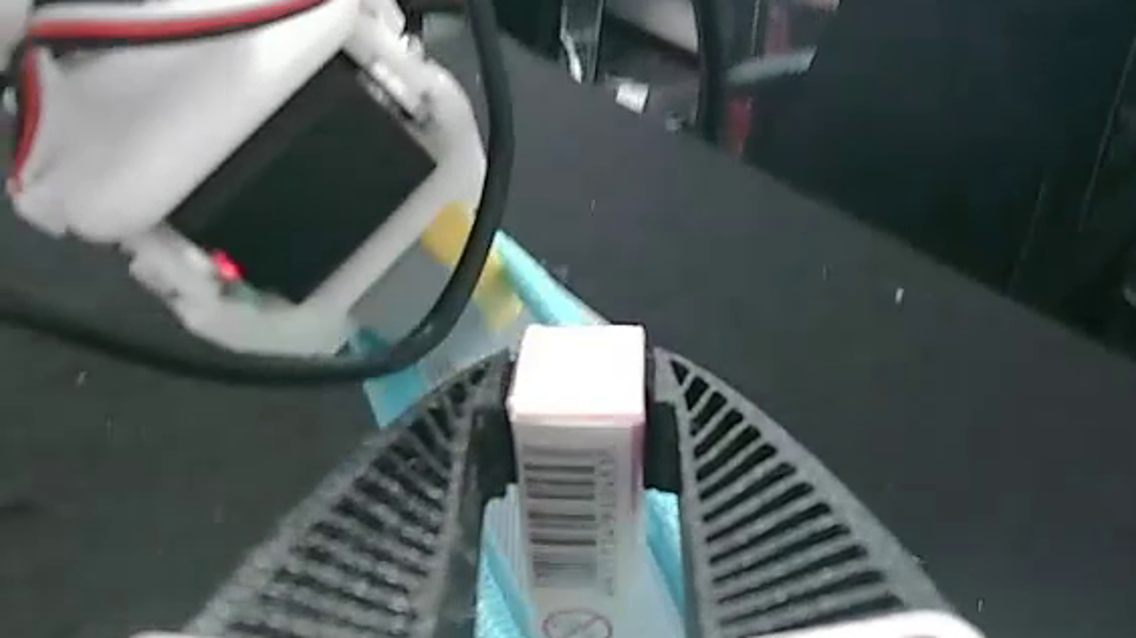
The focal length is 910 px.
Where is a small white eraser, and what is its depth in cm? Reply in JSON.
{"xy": [574, 473], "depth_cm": 12.5}
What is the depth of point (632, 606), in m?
0.144
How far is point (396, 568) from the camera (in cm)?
8.8
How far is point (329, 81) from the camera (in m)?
0.146
